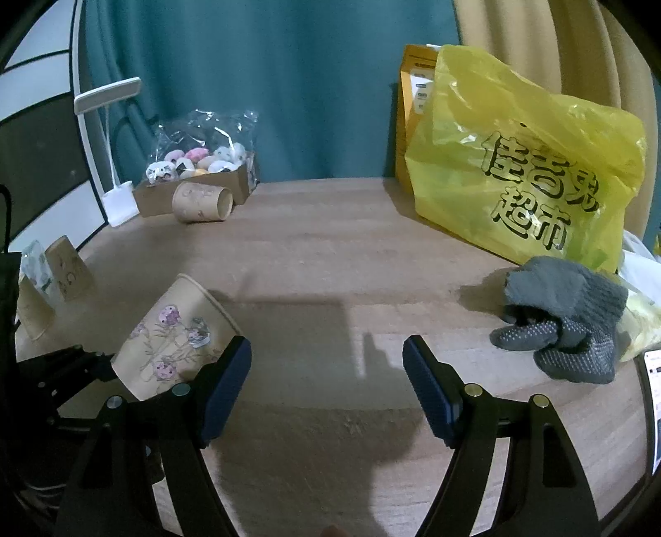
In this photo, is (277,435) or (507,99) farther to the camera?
(507,99)

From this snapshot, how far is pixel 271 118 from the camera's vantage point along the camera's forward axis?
0.433 metres

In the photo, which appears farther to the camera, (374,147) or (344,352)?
(374,147)

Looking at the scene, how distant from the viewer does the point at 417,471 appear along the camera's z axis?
108 millimetres

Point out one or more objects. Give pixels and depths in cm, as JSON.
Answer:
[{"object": "yellow plastic bag", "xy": [525, 174], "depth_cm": 21.2}, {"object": "white lamp", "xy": [118, 203], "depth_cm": 42.9}]

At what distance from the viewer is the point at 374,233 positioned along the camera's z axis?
1.019 feet

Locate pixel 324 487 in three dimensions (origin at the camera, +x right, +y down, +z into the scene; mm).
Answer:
(-2, 124, 106)

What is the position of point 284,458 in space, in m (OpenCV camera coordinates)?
(-0.026, 0.113, 0.122)

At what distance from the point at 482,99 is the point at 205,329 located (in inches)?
13.65

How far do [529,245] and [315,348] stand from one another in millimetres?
248

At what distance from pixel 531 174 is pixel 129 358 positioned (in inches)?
15.84

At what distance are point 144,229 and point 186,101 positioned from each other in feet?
0.914

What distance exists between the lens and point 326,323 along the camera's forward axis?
20.6 centimetres

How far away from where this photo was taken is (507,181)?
22.6 centimetres

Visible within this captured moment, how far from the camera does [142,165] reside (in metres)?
0.448

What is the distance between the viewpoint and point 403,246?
0.930 feet

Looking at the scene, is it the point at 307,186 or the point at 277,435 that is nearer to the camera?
the point at 277,435

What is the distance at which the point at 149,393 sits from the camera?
0.357ft
